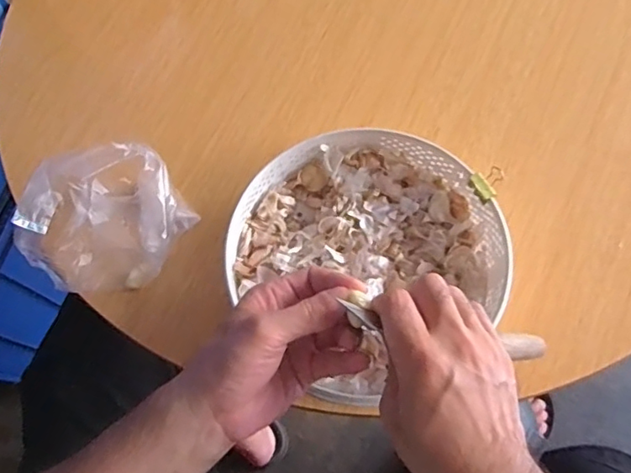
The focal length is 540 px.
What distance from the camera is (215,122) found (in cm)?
57.8

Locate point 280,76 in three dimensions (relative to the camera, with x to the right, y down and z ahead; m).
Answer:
(-0.042, -0.180, 0.597)

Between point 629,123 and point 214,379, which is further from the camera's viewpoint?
point 629,123

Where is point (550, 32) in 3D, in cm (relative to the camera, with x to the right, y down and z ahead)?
(25.5, -22.4, 60.6)

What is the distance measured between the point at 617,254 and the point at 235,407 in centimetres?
38.5

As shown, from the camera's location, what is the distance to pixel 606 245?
0.522 meters

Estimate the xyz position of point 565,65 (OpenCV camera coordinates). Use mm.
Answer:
(263, -182, 589)

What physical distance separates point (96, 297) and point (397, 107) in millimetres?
366

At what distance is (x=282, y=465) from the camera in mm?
931

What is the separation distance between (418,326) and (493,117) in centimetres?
33.3

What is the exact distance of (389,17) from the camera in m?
0.624

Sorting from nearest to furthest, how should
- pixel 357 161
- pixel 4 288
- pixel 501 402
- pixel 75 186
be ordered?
pixel 501 402 < pixel 75 186 < pixel 357 161 < pixel 4 288

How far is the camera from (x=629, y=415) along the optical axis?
0.958m

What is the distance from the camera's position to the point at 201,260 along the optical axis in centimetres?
52.2

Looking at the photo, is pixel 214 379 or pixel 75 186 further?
pixel 75 186

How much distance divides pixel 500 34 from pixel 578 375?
1.204 ft

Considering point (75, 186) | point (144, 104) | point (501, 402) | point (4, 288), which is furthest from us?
point (4, 288)

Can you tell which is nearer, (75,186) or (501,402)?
(501,402)

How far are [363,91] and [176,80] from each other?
0.213 metres

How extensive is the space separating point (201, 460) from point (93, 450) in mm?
71

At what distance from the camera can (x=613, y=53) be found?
1.943 feet

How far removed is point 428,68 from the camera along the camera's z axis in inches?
23.45

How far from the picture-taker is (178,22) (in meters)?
0.636
